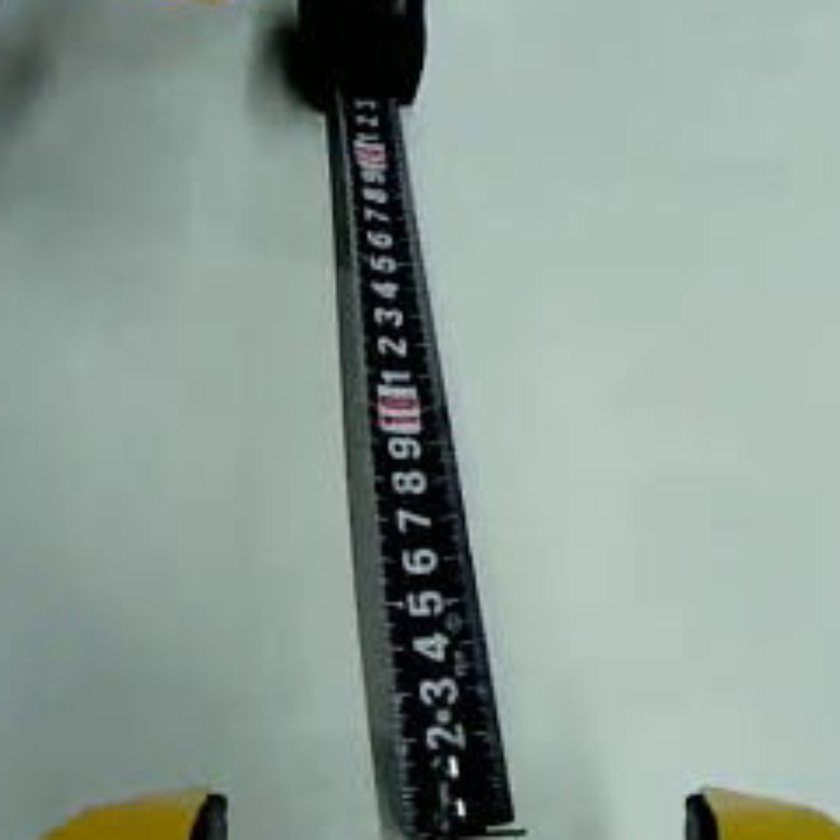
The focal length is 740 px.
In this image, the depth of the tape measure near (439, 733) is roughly 0.145 metres.
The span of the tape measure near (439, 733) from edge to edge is 0.025 metres.
